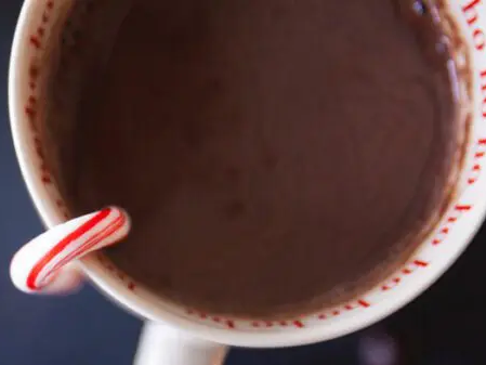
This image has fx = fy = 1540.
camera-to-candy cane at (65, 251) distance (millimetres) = 205
